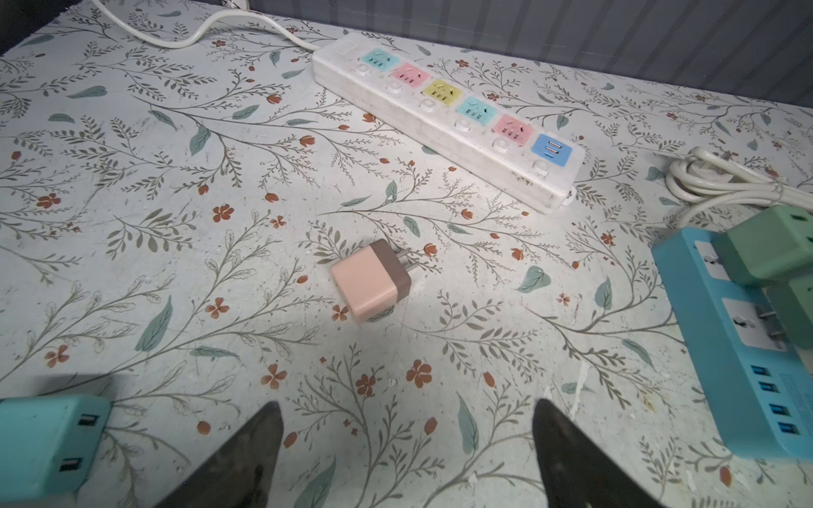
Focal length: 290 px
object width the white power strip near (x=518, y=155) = 7 cm
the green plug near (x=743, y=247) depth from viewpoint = 22 cm
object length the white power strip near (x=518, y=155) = 30 cm
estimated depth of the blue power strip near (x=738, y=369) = 19 cm
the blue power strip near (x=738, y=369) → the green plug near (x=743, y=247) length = 9 cm
